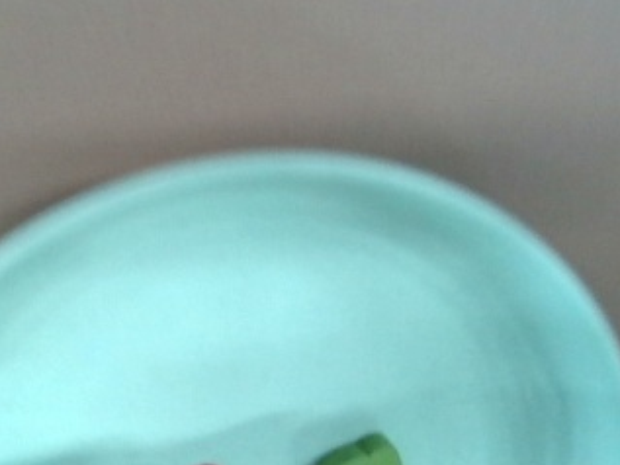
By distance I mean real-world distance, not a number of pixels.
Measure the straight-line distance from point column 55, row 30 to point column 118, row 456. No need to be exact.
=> ~10 centimetres
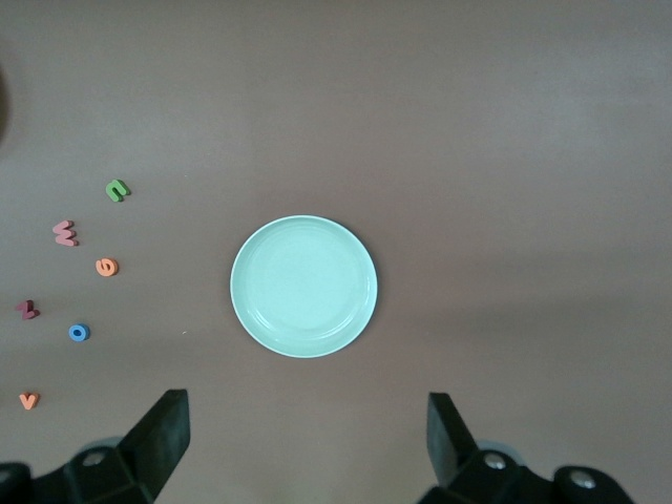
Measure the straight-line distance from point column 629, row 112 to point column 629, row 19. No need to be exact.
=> ~11 centimetres
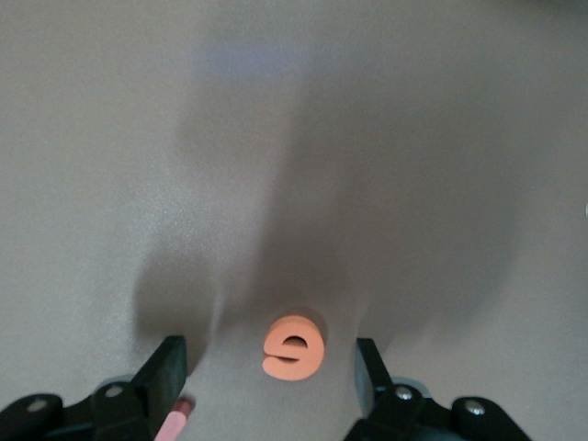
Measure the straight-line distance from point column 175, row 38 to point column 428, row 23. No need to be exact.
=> ~10 centimetres
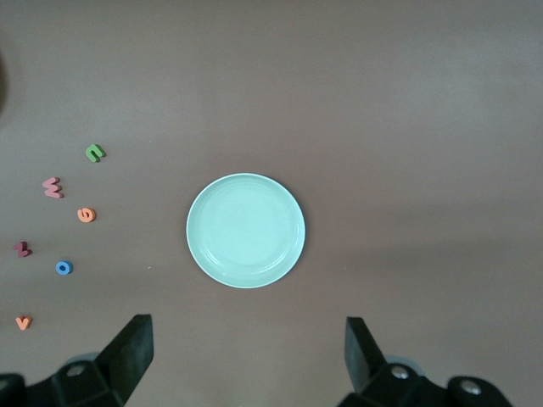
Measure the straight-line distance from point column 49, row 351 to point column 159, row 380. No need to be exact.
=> ~22 centimetres
